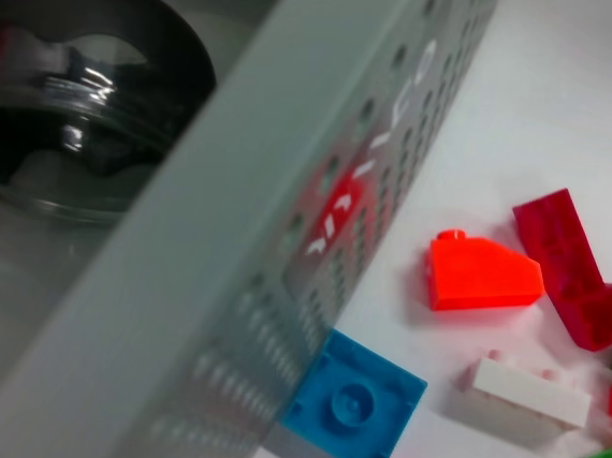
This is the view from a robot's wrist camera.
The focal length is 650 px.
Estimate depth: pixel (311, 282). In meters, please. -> Its depth is about 0.123 meters.
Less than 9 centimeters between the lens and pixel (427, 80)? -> no
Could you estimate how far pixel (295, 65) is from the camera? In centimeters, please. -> The camera is 5.7 centimeters from pixel (295, 65).
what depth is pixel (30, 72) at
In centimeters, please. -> Around 15.2 centimeters.
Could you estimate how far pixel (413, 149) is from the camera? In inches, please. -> Pixel (413, 149) sits about 6.3 inches away.
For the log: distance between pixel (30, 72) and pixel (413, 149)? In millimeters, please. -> 92 millimeters or so.
